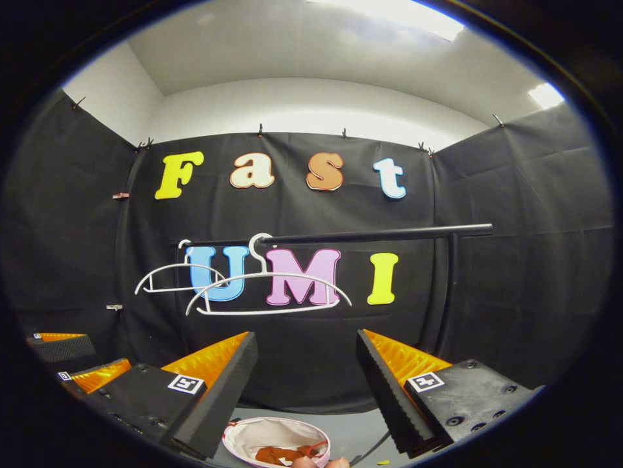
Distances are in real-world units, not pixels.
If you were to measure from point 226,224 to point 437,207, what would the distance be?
122.4cm

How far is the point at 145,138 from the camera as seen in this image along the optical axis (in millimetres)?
943

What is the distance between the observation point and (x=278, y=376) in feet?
2.688

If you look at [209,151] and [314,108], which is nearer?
[209,151]

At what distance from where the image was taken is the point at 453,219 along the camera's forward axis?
100.5 cm

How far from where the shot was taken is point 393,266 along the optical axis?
0.995 metres

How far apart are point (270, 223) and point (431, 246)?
0.902 meters

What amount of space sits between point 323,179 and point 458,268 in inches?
36.12

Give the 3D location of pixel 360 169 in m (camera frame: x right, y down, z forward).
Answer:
(0.279, -0.411, 1.109)

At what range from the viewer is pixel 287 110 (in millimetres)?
1183

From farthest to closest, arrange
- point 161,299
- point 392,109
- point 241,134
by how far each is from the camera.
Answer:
point 392,109 > point 241,134 > point 161,299

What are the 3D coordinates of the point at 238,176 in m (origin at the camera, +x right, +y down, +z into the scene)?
(-0.375, -0.339, 0.994)

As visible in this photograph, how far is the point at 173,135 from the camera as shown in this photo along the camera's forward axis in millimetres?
1018

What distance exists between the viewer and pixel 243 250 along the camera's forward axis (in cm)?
90.1

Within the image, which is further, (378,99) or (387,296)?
(378,99)

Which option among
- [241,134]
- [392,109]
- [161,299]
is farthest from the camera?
[392,109]

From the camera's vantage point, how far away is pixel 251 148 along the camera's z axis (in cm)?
103.8

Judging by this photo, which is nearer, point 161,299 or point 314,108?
point 161,299

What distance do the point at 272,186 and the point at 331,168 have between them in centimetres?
34.6

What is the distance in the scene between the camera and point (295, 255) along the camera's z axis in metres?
0.924

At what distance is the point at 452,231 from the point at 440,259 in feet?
3.041

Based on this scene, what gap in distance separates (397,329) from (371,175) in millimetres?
976

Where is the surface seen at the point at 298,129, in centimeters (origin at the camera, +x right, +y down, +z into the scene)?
(-7.7, -72.9, 113.6)
